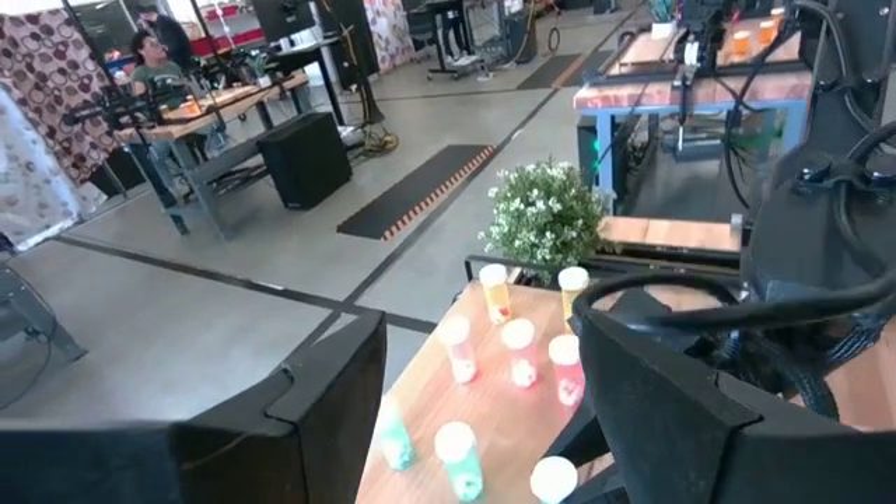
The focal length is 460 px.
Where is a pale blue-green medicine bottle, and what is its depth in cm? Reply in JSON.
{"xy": [455, 438], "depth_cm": 31.3}
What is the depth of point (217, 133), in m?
3.564
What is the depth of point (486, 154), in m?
3.563
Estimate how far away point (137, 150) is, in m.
3.334
